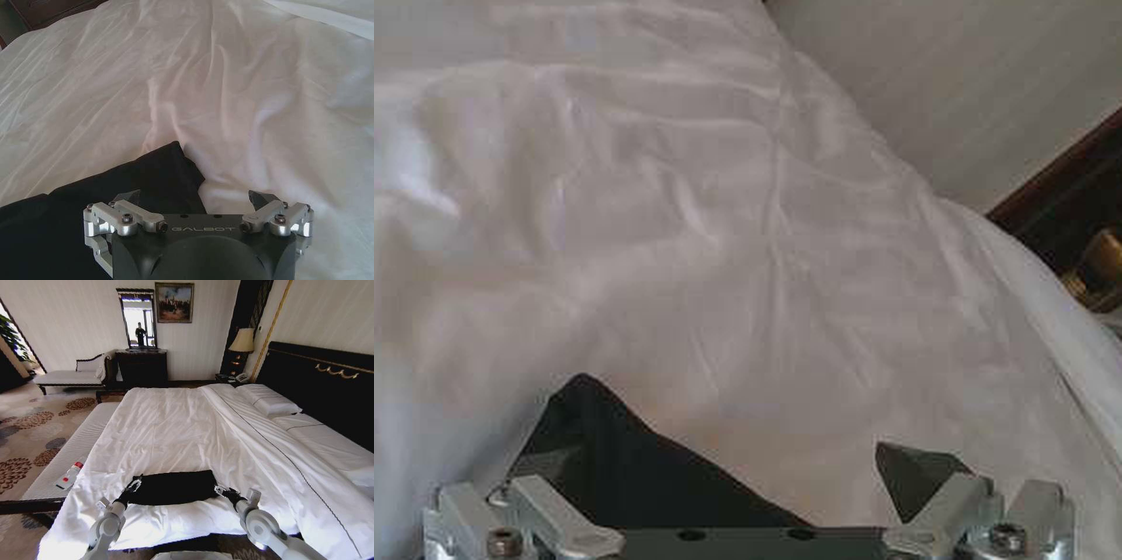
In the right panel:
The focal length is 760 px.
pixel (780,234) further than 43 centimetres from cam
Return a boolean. True
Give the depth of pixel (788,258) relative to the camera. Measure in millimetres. 530
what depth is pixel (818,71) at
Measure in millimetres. 1482
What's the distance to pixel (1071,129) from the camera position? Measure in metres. 3.635
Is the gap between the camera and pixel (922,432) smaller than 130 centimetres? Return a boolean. True
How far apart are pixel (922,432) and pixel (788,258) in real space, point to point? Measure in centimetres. 14.9
